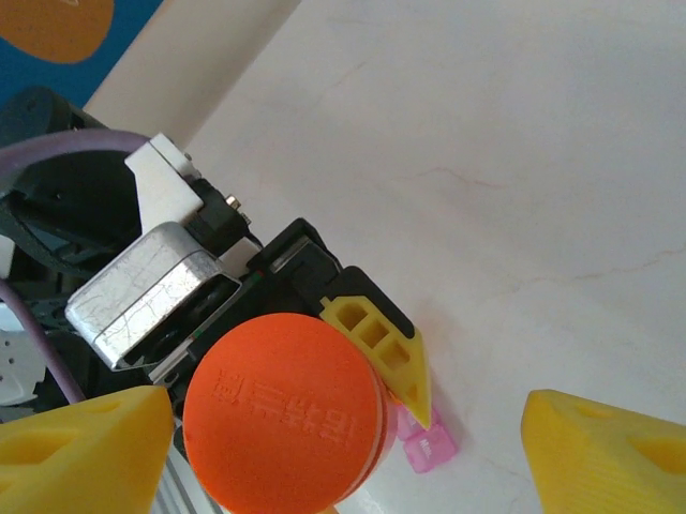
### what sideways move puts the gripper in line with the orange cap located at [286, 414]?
left by 1.4 centimetres

